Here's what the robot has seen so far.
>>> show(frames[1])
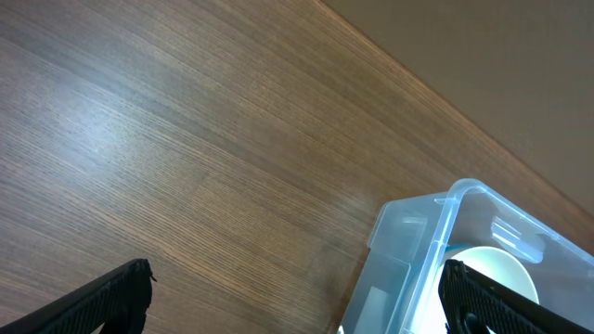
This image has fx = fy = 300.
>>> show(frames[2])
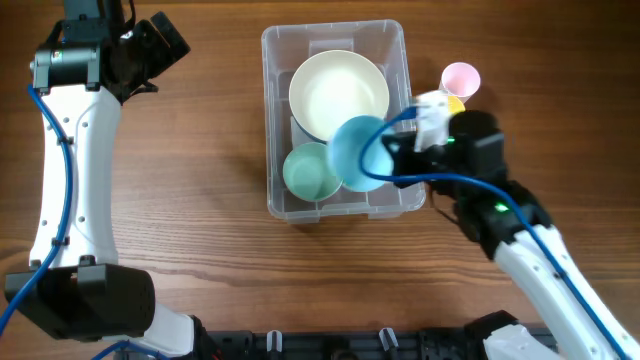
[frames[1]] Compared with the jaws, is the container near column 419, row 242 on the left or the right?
Right.
